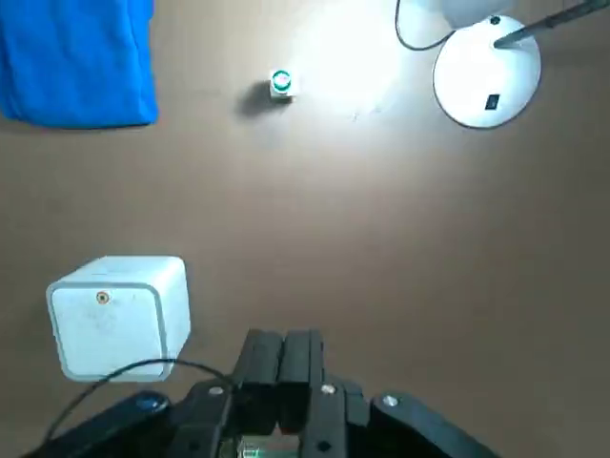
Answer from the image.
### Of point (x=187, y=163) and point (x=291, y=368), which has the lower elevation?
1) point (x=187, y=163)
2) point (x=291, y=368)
1

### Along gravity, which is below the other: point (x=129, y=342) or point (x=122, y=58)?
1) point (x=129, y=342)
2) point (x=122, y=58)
2

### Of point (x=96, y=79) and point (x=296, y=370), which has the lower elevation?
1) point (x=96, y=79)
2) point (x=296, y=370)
1

